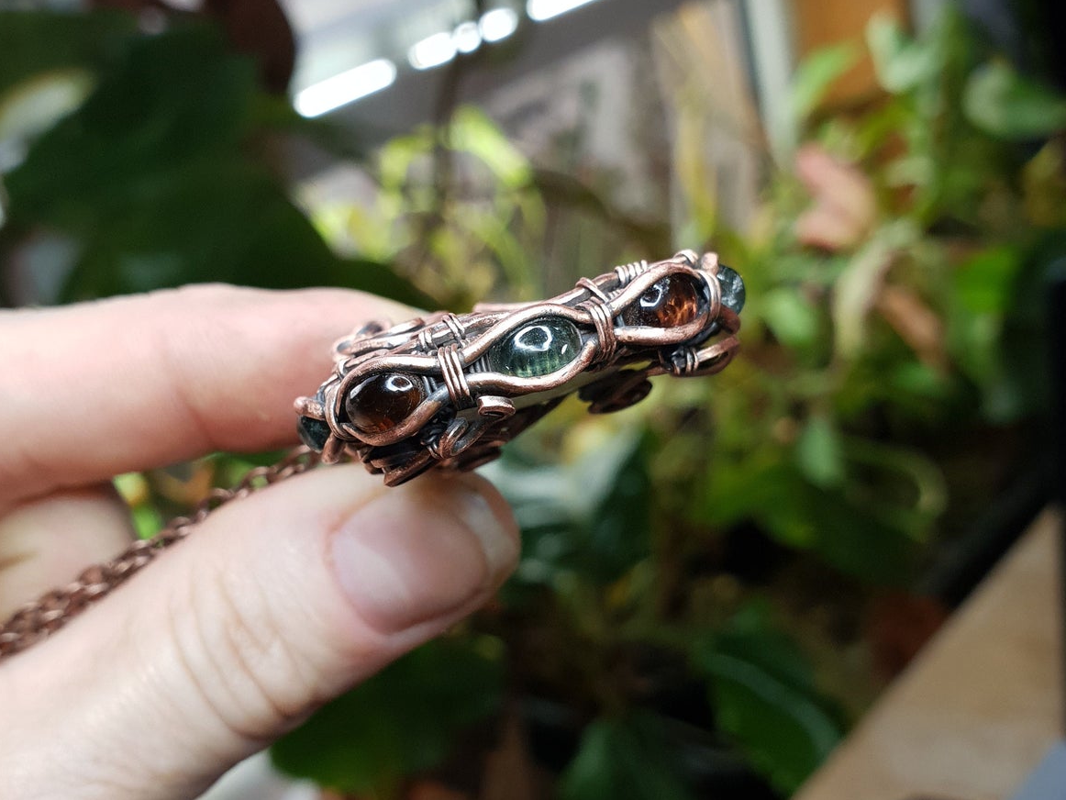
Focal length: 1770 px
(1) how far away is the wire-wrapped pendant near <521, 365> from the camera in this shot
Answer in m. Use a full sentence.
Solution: The wire-wrapped pendant near <521, 365> sits 0.141 m from the camera.
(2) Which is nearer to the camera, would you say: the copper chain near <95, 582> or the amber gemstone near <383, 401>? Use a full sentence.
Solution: Looking at the copper chain near <95, 582> and the amber gemstone near <383, 401>, what sits nearer the lens is the amber gemstone.
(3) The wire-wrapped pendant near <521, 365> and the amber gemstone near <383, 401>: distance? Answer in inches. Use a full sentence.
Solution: The real-world distance between the wire-wrapped pendant near <521, 365> and the amber gemstone near <383, 401> is approximately 0.4 in.
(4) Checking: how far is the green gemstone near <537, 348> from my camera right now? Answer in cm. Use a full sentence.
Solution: Looking through the camera, the green gemstone near <537, 348> is about 14.1 cm away.
